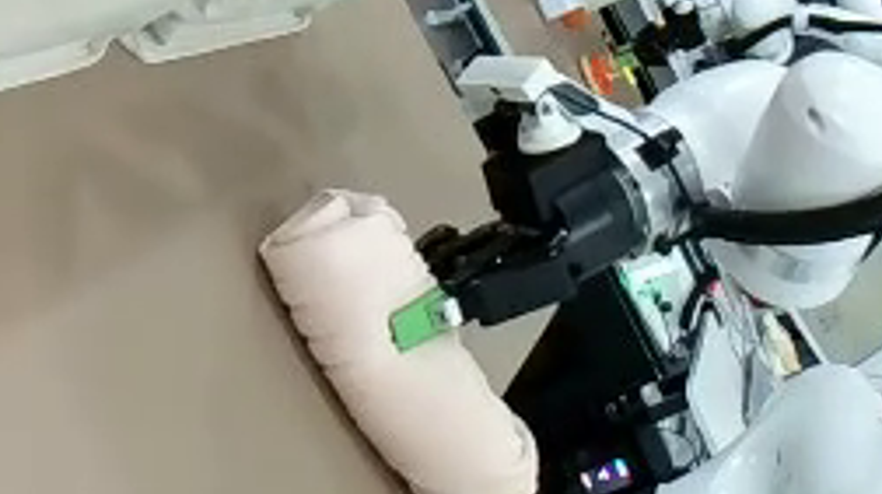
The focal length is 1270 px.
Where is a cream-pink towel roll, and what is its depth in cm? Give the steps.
Position in the image: (341, 261)
Endpoints: (343, 399), (445, 338)
Span in pixels = √((445 − 343)² + (399 − 338)²) = 119 px
True span ≈ 6.7 cm
Distance = focal length × true span / span in pixels = 1270 × 6.7 / 119 = 71.5 cm
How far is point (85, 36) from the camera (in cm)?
57.6
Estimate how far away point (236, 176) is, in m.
0.73
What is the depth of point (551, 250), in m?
0.73
